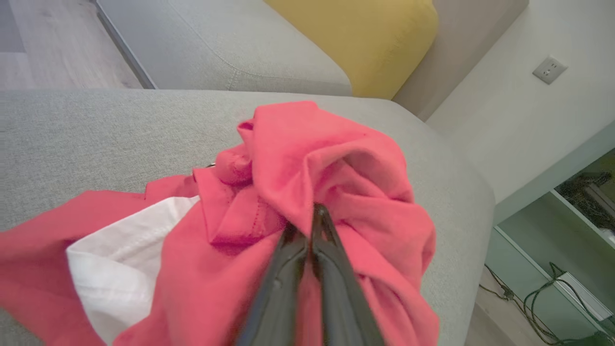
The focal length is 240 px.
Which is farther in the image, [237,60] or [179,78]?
[179,78]

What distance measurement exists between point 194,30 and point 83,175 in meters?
0.530

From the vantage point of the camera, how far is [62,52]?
2.696 ft

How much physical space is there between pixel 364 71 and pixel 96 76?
956mm

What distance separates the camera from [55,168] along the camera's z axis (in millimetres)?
184

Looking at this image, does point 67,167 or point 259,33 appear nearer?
point 67,167

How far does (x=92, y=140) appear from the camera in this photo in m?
0.214

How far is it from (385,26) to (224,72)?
60.5cm

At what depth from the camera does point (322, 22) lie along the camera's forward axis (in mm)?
958

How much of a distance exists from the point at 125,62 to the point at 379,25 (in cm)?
97.5

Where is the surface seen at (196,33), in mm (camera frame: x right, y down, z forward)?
(-268, -339, 569)

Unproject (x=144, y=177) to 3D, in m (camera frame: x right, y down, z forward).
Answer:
(-0.140, 0.003, 0.204)

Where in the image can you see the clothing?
(337,192)

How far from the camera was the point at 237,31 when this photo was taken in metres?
0.629

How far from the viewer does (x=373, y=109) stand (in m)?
0.601

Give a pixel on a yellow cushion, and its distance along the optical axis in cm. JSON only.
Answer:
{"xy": [356, 38], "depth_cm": 88.4}

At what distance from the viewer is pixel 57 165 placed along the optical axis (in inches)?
7.32

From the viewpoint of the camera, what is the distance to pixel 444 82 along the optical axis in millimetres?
891

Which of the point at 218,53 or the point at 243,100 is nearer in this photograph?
the point at 243,100
